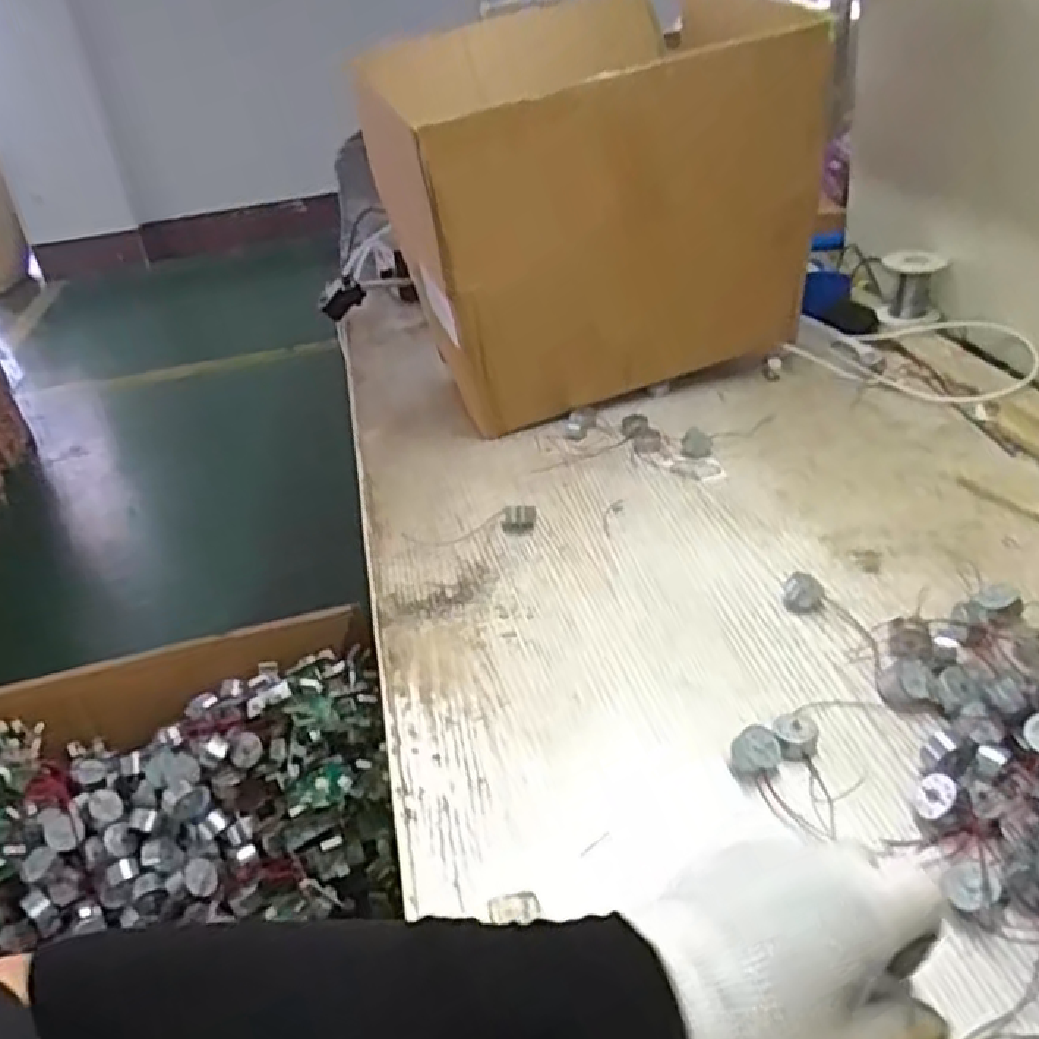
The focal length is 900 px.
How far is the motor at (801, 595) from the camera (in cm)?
60.1
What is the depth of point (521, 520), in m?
0.706
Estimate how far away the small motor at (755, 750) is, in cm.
48.5
